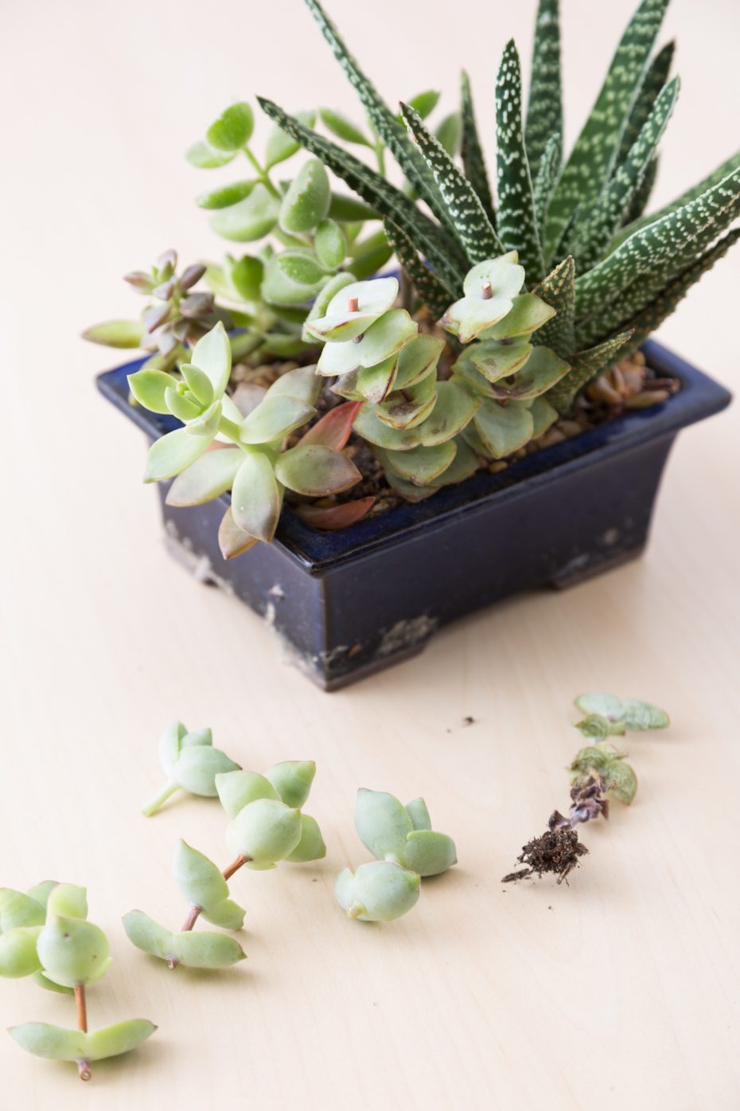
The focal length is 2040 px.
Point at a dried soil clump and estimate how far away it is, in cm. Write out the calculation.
Position in the image: (549, 854)
Opposite edges: (501, 881), (578, 840)
Size in the image = sqrt((578 - 501)**2 + (881 - 840)**2) = 87 px
Physical size ~ 2.3 cm
Depth = focal length * physical size / size in the image = 2040 * 2.3 / 87 = 53.9 cm
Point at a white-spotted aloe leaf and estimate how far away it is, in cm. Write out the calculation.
Position in the image: (514, 170)
Opposite edges: (507, 44), (529, 283)
Size in the image = sqrt((529 - 507)**2 + (283 - 44)**2) = 240 px
Physical size ~ 6.6 cm
Depth = focal length * physical size / size in the image = 2040 * 6.6 / 240 = 56.1 cm
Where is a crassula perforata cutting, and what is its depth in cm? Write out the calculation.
Position in the image: (250, 846)
Opposite edges: (163, 960), (307, 760)
Size in the image = sqrt((307 - 163)**2 + (960 - 760)**2) = 246 px
Physical size ~ 6.3 cm
Depth = focal length * physical size / size in the image = 2040 * 6.3 / 246 = 52.2 cm
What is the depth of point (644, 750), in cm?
59.4
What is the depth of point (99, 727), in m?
0.597
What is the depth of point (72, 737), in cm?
59.3
